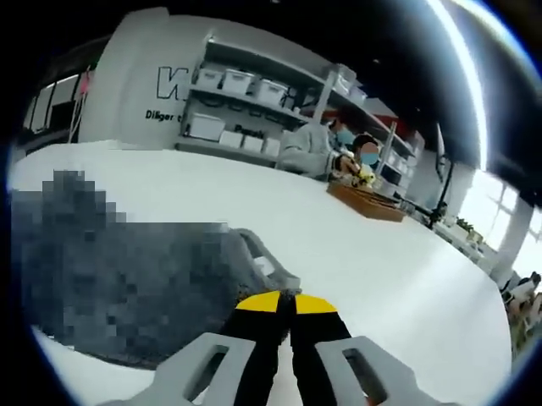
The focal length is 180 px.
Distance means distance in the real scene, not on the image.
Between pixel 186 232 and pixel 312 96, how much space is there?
284.2 centimetres

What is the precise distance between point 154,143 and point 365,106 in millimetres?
3723

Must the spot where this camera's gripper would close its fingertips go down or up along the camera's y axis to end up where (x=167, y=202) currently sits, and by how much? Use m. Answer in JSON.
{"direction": "up", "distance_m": 0.069}

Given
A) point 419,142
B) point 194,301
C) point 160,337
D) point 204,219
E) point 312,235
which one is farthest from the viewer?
point 419,142

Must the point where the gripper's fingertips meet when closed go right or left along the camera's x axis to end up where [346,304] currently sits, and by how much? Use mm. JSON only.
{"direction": "right", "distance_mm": 68}

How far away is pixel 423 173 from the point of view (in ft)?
13.543

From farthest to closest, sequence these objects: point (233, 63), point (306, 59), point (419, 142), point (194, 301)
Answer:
point (419, 142)
point (306, 59)
point (233, 63)
point (194, 301)

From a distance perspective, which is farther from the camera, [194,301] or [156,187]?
[156,187]

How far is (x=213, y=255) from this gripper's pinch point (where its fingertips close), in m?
0.092

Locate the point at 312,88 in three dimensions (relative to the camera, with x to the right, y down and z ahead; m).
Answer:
(0.452, -1.706, 2.063)

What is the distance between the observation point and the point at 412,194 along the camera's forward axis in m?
4.388

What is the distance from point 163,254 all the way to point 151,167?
38.3 cm

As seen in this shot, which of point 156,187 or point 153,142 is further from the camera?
point 153,142

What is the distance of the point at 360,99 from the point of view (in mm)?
2076

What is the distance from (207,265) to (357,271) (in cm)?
21.9

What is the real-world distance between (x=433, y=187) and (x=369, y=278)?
221.76 inches

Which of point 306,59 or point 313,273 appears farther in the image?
point 306,59

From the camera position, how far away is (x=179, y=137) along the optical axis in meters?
1.536

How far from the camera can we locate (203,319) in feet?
0.353

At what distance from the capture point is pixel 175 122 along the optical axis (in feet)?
5.996

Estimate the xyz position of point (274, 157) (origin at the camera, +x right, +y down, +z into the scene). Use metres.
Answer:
(-0.057, -0.621, 2.059)

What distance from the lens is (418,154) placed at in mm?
3370

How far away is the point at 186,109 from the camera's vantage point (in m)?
1.794

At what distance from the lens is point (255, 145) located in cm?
206.5

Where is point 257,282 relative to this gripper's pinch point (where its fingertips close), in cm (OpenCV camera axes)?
(-3.0, 0.6, 1.7)

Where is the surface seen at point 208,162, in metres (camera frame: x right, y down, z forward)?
(-0.266, -0.179, 0.622)

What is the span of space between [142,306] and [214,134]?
205.2 cm
